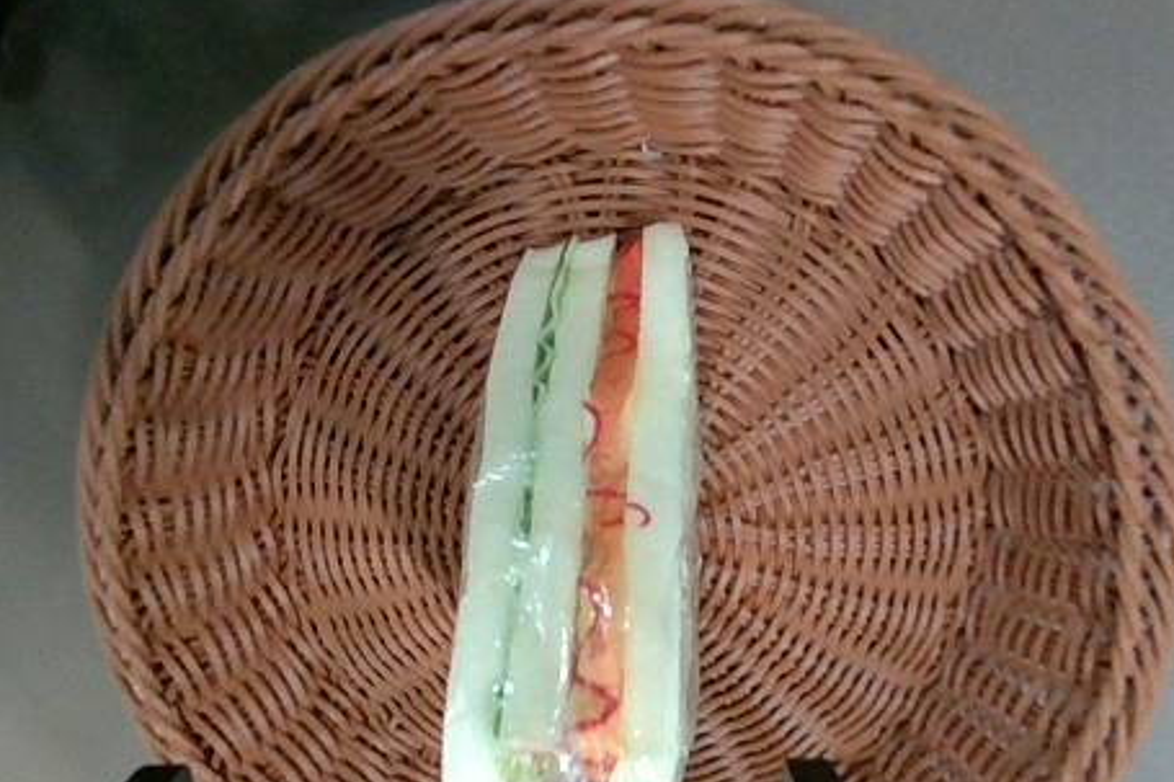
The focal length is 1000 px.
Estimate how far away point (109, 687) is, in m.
0.352
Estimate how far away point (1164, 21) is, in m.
0.266
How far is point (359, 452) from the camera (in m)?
0.306
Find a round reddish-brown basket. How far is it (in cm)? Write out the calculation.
Location: (940, 530)
Opposite edges: (135, 710), (1117, 275)
Apparent size = sqrt((1117 - 135)^2 + (710 - 275)^2) = 1074 px
Physical size: about 28.5 cm
Distance = focal length * physical size / apparent size = 1000 * 28.5 / 1074 = 26.5 cm
